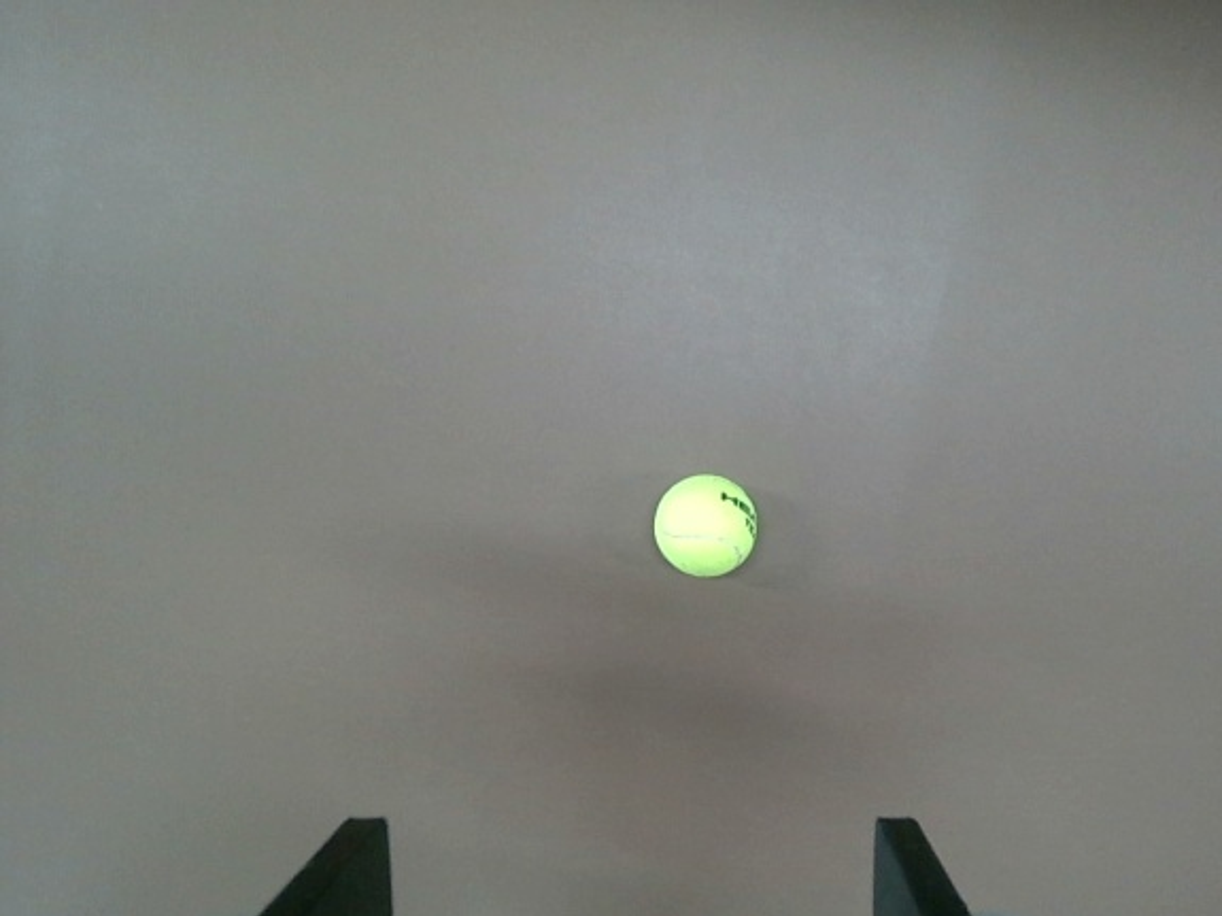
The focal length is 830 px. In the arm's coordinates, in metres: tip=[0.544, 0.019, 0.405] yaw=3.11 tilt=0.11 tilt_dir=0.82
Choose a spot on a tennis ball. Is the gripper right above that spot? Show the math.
Tennis ball: pixel (706, 511)
Spot straight below the gripper: (709, 524)
Error right in the picture ≈ -0.002 m
Error up in the picture ≈ 0.008 m
Picture right, in the arm's axes = (cos(yaw), sin(yaw)) = (cos(3.11), sin(3.11)) = (-1.000, 0.032)
Picture up, in the arm's axes = (-sin(yaw), cos(yaw)) = (-0.032, -1.000)
Move = error right * picture right + error up * picture up = -0.002 * (-1.000, 0.032) + 0.008 * (-0.032, -1.000) = (0.002, -0.008) m
Goal = tip + move = (0.544, 0.019) + (0.002, -0.008) = (0.546, 0.011) m
Length of the move = sqrt(0.002^2 + (-0.008)^2) = 0.008 m
Lined up (within 0.02 m)? 0.008 < 0.02, so yes
